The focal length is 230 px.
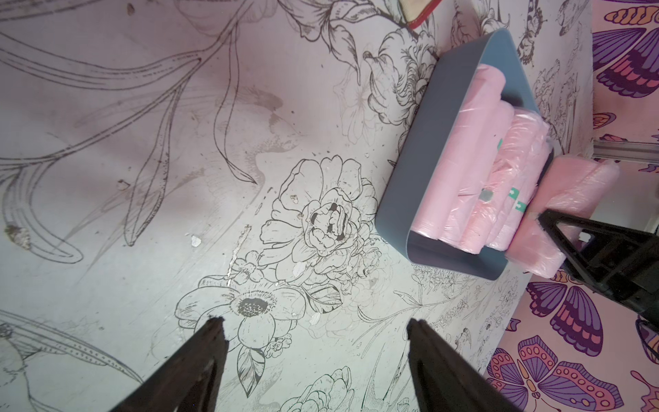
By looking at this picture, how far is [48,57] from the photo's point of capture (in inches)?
3.49

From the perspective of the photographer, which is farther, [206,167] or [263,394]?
[263,394]

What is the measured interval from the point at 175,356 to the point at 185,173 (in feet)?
0.27

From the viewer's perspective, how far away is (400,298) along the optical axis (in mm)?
279

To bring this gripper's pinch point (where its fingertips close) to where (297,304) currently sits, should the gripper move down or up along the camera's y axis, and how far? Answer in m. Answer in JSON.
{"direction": "down", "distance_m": 0.029}

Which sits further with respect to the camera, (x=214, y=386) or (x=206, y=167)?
(x=206, y=167)

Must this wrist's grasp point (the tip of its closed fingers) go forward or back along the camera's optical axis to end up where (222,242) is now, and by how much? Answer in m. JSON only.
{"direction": "forward", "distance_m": 0.049}

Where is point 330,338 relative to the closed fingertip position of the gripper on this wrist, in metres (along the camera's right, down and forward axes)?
(0.011, 0.076, 0.133)

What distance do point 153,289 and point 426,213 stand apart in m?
0.19

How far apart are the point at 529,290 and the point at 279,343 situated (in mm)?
798

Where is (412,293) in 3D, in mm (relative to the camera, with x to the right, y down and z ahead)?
(118, 108, 292)

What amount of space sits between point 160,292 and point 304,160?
0.373 ft

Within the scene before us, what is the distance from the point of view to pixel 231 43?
0.391ft

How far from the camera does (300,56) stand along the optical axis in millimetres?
140

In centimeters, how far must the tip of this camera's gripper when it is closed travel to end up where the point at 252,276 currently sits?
8.2

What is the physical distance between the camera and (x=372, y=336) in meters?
0.27

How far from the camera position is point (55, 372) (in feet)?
0.38

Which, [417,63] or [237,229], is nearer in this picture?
[237,229]

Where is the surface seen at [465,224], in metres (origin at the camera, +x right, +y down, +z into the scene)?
(0.137, 0.020, 0.217)

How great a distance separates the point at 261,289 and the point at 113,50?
5.77 inches

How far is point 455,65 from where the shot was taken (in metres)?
0.19

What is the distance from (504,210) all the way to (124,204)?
0.34 m

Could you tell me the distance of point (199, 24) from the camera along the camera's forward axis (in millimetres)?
110

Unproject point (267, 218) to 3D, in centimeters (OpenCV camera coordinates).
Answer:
(-3.5, 1.0, 15.7)

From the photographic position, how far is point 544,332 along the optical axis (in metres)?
0.62

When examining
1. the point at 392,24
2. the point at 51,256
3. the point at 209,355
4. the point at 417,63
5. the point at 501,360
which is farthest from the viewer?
the point at 501,360

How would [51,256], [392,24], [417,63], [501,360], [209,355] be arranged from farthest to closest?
[501,360] → [417,63] → [392,24] → [51,256] → [209,355]
